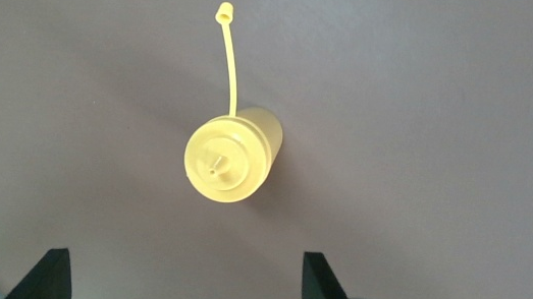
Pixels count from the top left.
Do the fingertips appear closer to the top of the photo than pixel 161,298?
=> yes
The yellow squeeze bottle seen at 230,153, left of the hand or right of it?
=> right
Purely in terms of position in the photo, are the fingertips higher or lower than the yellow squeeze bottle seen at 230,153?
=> lower
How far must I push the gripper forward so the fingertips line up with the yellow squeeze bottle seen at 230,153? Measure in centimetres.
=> 11.4 cm
